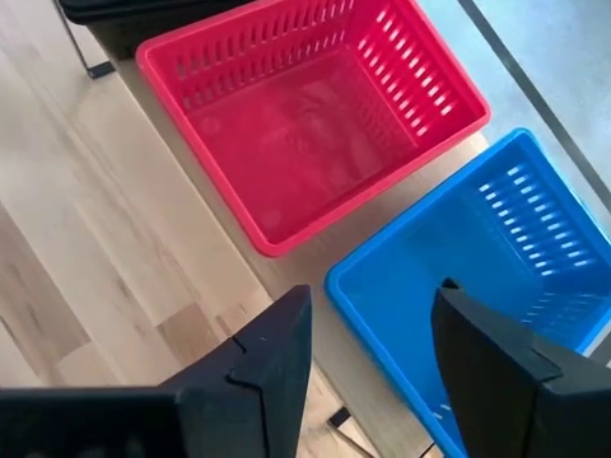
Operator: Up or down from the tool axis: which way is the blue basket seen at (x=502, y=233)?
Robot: down
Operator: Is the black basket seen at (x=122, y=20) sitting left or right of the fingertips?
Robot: left
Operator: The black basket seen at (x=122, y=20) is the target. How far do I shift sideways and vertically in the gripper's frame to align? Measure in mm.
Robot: left: 130 mm, up: 85 mm
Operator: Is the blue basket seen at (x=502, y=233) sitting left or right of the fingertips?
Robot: right
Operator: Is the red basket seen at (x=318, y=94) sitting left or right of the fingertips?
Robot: left
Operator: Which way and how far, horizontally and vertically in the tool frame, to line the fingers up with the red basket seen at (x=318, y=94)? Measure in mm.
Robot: left: 22 mm, up: 44 mm
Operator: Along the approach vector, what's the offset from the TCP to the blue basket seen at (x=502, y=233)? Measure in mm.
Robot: 168 mm
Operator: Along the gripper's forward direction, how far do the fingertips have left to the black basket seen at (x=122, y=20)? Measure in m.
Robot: 0.158 m
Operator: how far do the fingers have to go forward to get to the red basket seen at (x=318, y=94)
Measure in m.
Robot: 0.188 m
